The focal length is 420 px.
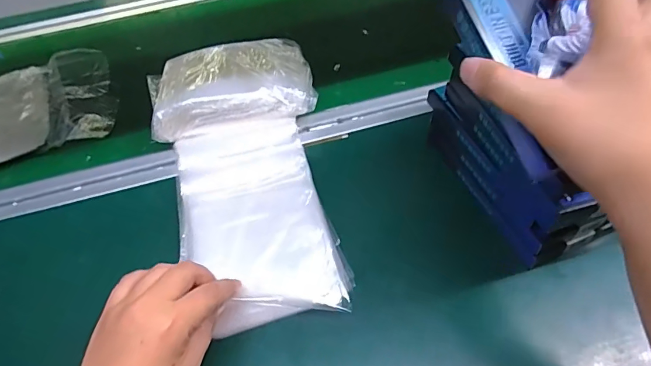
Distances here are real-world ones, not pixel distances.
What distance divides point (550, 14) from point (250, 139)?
288mm

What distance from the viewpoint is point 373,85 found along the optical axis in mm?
509

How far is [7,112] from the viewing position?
1.587ft

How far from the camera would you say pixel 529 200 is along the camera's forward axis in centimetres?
33.3

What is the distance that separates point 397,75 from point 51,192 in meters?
0.41

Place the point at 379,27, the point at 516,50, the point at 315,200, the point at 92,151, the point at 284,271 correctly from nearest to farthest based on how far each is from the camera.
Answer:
the point at 516,50
the point at 284,271
the point at 315,200
the point at 92,151
the point at 379,27

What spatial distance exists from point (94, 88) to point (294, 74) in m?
0.27

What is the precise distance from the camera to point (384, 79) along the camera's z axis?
51.0cm

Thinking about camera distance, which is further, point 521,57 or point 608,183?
point 521,57

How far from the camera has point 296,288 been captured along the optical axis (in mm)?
350

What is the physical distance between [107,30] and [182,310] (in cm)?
52.1

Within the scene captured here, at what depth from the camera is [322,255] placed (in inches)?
14.36

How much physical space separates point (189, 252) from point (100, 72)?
1.071ft

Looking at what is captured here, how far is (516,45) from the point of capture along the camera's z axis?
0.809 feet

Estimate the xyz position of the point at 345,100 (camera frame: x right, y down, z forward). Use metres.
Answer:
(0.023, -0.097, 0.502)

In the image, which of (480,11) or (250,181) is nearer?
(480,11)

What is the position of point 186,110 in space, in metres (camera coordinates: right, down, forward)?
(-0.144, -0.075, 0.437)

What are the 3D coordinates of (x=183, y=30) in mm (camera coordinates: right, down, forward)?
(-212, -227, 630)

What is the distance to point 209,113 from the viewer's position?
0.44m

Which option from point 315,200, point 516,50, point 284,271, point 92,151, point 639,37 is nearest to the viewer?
point 639,37

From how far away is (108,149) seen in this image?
48.8 cm

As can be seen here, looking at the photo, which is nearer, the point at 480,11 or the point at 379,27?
the point at 480,11

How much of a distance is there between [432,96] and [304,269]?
0.21 meters
